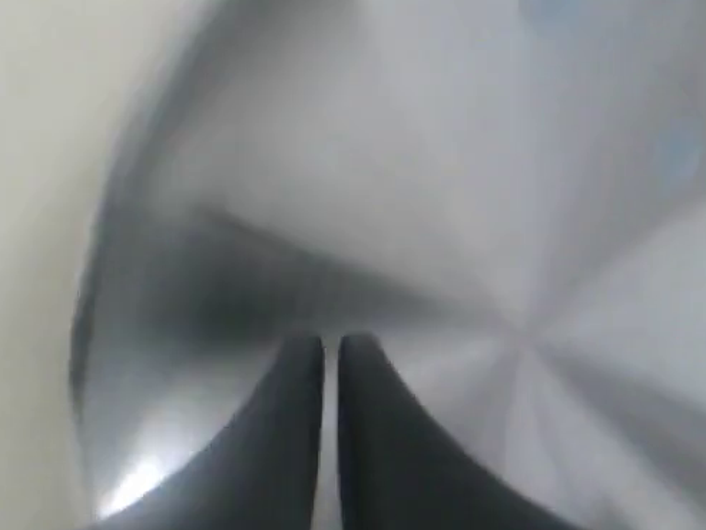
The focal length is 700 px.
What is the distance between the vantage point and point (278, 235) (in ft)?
0.495

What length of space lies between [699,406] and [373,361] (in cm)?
11.6

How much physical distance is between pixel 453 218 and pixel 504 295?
23 millimetres

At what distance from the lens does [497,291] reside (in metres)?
0.166

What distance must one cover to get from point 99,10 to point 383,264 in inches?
3.09

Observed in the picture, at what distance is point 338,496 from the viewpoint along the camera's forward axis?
0.521ft

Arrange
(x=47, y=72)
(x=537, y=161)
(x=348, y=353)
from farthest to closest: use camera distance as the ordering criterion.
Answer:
(x=537, y=161)
(x=47, y=72)
(x=348, y=353)

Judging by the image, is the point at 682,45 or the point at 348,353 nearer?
the point at 348,353

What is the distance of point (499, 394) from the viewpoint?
17.1 cm

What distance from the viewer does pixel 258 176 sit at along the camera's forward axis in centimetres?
14.6

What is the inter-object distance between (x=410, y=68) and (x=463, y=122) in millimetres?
17

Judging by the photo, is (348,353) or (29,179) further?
(29,179)

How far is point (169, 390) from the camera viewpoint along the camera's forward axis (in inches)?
5.96

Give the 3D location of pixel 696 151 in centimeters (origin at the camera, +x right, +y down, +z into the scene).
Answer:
(8.4, -2.8, 17.3)

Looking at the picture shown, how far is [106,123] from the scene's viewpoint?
143 millimetres

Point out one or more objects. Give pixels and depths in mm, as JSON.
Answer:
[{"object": "blurred plate", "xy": [436, 139], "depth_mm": 154}]

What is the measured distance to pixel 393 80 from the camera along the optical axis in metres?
0.147

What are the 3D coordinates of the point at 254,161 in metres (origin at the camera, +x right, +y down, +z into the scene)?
(-0.021, -0.022, 0.145)
